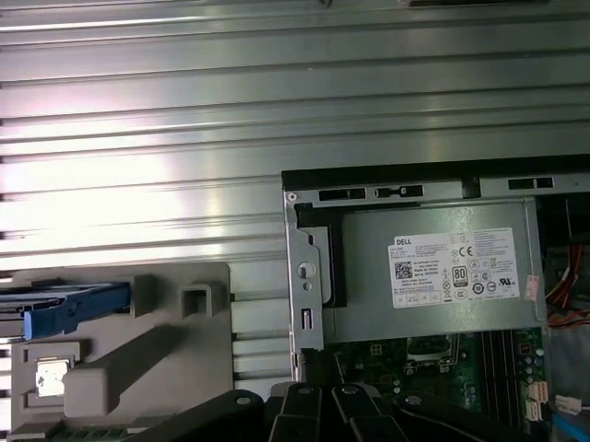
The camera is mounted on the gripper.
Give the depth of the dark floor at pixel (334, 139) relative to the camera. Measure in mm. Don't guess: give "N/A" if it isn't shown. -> N/A
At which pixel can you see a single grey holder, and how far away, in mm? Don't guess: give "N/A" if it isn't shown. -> (158, 341), 336 millimeters
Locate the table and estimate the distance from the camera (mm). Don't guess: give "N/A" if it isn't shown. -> (138, 110), 382 millimeters
